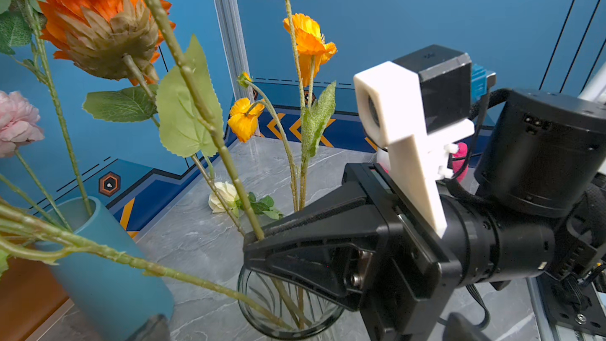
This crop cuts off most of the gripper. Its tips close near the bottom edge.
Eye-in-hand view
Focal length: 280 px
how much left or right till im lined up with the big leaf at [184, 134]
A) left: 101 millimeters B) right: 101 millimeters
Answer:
A)
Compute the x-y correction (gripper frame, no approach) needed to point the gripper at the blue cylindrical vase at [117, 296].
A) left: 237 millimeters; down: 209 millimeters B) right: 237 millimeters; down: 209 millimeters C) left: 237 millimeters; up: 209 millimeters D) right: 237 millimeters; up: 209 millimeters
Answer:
A)
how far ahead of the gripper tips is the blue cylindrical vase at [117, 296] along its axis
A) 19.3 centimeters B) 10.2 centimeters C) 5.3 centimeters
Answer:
A)
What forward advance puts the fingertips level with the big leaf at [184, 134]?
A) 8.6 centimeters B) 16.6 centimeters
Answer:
B)
